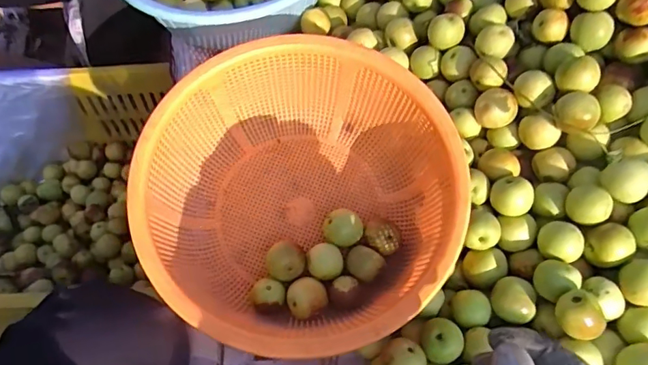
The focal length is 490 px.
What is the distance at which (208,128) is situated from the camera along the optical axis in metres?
0.466

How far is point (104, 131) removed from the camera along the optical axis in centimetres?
83.8

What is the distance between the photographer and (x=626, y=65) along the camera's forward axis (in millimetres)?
455

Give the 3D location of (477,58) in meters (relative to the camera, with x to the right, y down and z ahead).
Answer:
(0.143, -0.116, 0.470)

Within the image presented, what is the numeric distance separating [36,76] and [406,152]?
0.591m

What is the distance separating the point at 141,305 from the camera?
13.95 inches

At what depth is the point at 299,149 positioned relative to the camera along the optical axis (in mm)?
501

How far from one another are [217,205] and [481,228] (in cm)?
24.4

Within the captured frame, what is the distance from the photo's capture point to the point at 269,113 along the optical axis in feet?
1.634

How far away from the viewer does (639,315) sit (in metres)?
0.377

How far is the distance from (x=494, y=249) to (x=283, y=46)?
0.252 meters

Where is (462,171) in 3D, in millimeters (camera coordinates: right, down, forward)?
(109, -8, 392)

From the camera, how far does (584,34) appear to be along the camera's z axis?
0.454 m

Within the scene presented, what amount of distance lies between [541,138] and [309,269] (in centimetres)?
23.3

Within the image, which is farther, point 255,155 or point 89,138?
point 89,138

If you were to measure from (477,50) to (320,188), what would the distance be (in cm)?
19.8

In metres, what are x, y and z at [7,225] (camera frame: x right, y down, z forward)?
(-0.537, 0.073, 0.806)

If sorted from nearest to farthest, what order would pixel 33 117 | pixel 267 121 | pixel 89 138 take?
pixel 267 121 < pixel 33 117 < pixel 89 138

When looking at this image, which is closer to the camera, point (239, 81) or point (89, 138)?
point (239, 81)

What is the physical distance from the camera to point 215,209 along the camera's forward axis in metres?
0.475

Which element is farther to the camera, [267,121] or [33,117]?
[33,117]

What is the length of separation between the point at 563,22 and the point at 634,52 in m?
0.063

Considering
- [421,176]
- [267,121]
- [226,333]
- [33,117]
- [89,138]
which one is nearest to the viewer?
[226,333]
